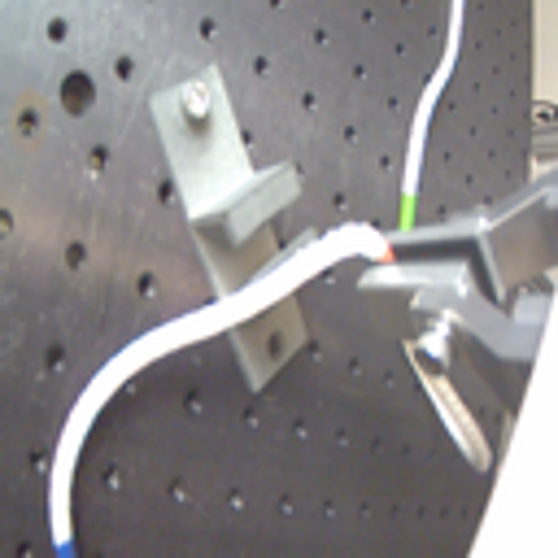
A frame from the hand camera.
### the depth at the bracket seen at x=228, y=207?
It's roughly 0.132 m from the lens.

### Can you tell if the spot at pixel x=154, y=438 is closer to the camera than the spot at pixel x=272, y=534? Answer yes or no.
Yes.

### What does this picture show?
It shows a dark board full of holes with a silver metal bracket on it, a thick white cable curving across in front, and some grey metal parts on the right.

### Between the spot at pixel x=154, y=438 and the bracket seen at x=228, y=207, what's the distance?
0.063 m

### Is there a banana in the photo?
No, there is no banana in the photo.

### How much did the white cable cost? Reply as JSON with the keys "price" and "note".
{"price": null, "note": "The price of the white cable can't be told from the photo."}

